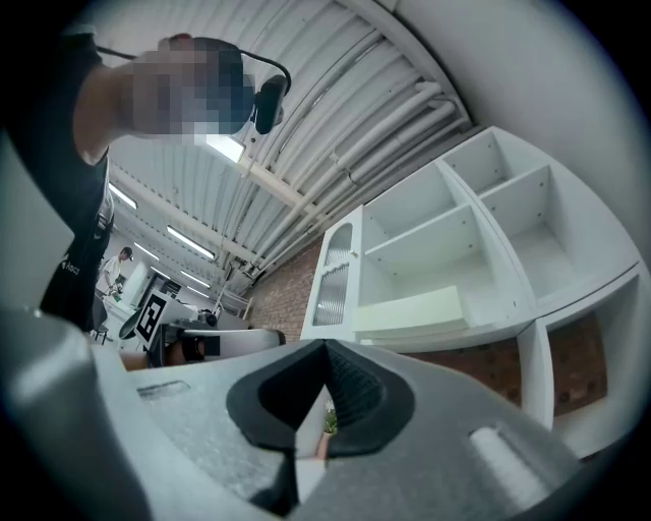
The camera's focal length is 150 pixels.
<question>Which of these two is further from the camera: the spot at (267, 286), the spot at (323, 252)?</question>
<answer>The spot at (267, 286)</answer>
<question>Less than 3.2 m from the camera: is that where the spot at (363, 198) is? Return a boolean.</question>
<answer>True</answer>
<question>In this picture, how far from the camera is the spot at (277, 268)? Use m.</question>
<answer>About 3.02 m</answer>
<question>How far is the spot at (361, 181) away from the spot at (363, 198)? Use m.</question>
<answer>About 0.22 m</answer>
